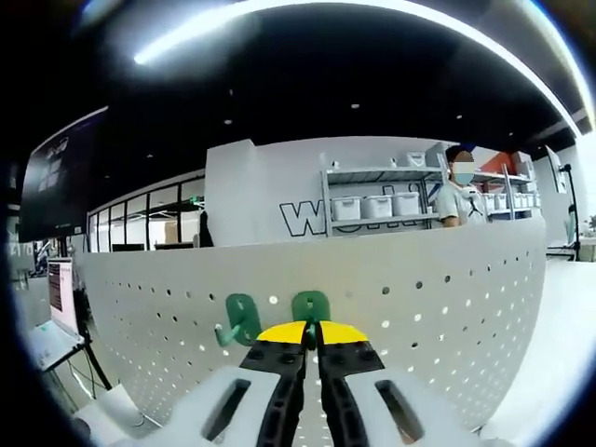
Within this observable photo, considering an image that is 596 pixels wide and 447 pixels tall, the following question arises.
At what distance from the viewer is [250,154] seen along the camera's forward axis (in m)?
2.58

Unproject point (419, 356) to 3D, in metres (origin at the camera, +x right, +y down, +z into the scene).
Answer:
(0.089, 0.104, 0.116)

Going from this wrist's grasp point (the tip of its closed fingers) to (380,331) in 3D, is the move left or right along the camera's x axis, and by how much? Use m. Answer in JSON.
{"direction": "right", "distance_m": 0.039}

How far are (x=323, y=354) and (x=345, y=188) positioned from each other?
2.56 m

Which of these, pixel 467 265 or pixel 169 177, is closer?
pixel 467 265

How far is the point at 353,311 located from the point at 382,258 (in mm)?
41

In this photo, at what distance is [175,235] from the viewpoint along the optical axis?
3.28 meters

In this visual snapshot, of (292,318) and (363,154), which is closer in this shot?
(292,318)

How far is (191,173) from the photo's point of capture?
3.23 m

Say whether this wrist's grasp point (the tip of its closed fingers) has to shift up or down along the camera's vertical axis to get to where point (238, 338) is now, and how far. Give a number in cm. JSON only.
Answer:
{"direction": "down", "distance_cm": 3.0}

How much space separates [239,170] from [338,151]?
1405 millimetres

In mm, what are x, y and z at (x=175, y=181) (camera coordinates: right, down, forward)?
(-2710, -952, 3211)

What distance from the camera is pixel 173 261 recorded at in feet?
0.44

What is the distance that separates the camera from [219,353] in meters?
0.13

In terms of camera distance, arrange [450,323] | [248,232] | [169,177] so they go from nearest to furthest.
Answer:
1. [450,323]
2. [248,232]
3. [169,177]

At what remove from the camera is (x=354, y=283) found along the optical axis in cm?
12.3

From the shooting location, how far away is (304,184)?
2.58 meters

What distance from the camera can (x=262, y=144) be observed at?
2.68 metres

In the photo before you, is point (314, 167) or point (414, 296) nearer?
point (414, 296)

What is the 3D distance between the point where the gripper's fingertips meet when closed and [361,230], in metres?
2.42

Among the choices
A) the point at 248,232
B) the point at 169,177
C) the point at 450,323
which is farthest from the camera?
the point at 169,177

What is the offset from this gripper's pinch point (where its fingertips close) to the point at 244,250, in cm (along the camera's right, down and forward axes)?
(-5.6, -4.0, 0.2)

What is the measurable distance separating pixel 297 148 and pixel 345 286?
2760mm

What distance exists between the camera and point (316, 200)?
2584 millimetres

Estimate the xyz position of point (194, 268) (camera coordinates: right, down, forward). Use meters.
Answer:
(-0.091, 0.032, 0.133)

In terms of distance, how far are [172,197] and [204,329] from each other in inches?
164.85

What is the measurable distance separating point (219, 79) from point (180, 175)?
2381 mm
